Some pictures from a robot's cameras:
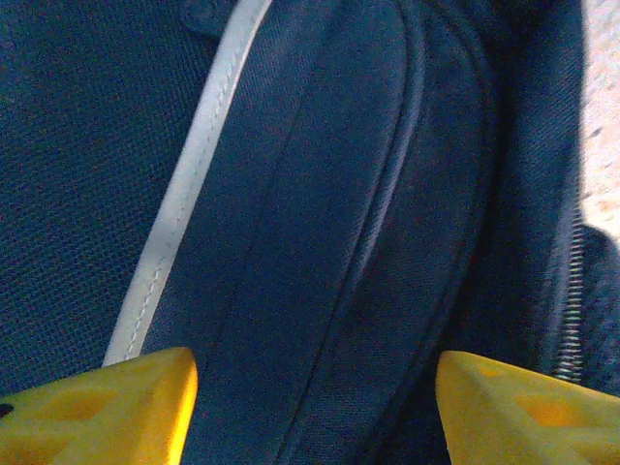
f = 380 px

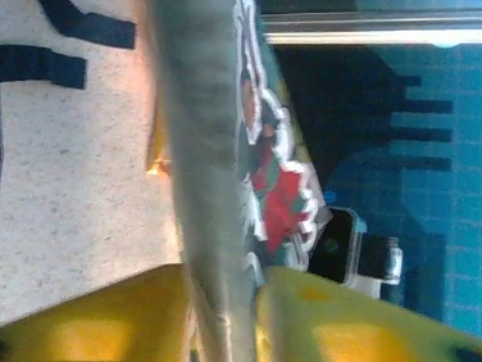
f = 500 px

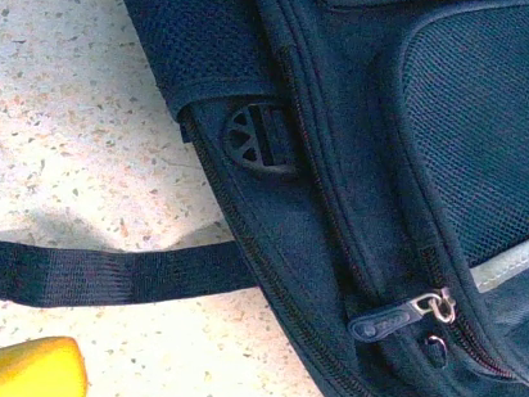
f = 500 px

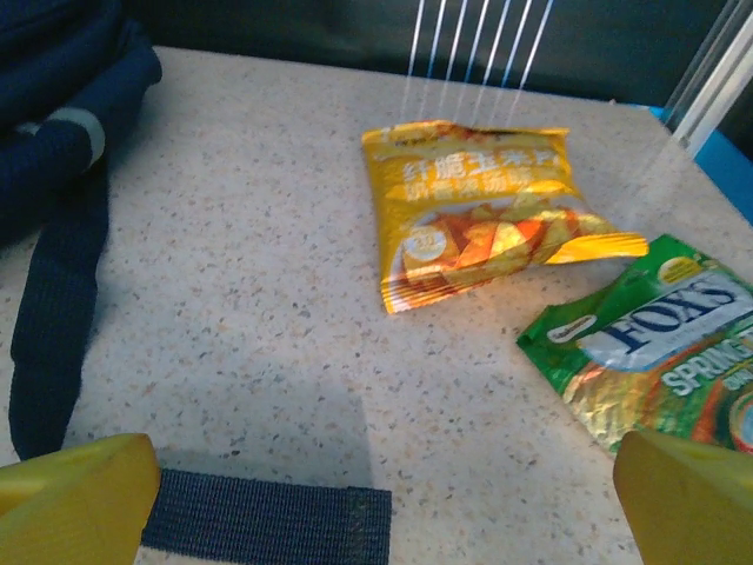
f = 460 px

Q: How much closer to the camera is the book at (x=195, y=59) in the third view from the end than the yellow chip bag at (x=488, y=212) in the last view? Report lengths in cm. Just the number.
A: 15.3
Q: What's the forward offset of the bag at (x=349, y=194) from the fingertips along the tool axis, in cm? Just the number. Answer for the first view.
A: 3.2
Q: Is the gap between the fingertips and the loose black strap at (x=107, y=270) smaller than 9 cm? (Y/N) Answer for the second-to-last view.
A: N.
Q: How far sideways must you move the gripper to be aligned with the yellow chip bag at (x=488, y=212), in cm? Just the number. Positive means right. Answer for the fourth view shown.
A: +5.4
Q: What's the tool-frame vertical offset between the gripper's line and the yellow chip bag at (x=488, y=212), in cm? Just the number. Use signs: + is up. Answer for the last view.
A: +0.3
